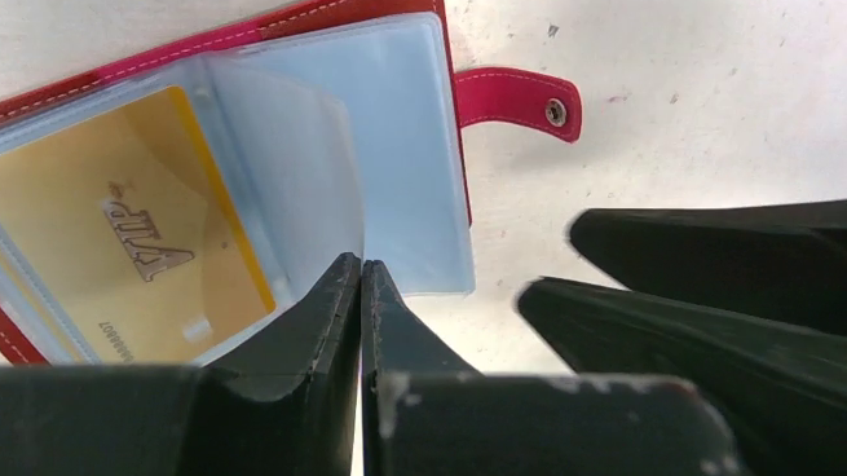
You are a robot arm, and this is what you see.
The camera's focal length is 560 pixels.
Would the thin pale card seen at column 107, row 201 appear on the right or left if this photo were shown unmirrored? left
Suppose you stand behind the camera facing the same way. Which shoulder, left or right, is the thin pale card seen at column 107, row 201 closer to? left
